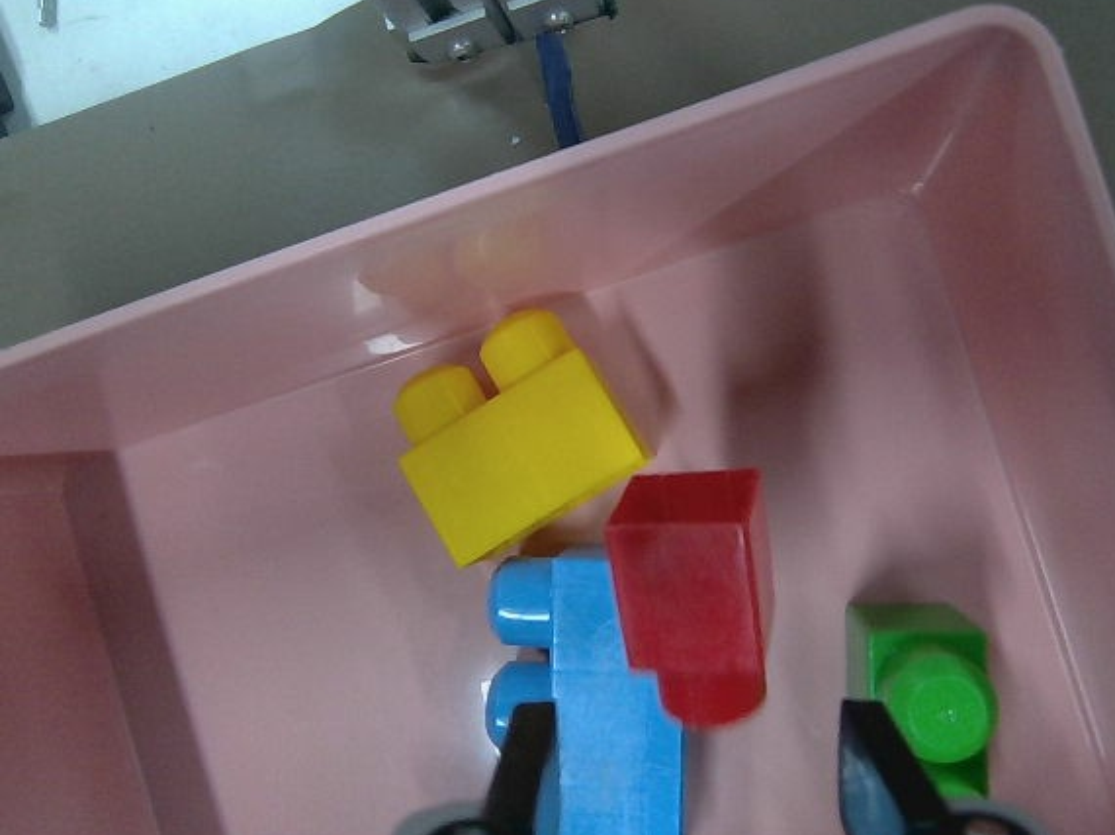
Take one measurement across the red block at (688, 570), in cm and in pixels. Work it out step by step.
True size ≈ 5.4 cm
Edges: (681, 474), (701, 728)
Size in the image = √((701 − 681)² + (728 − 474)²) = 255 px
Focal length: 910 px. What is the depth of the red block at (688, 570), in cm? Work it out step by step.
Distance = focal length × true size / size in the image = 910 × 5.4 / 255 = 19.3 cm
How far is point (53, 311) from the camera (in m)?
0.318
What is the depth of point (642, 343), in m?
0.293
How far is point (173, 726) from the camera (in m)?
0.311
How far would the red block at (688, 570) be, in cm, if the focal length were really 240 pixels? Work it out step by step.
Distance = focal length × true size / size in the image = 240 × 5.4 / 255 = 5.1 cm
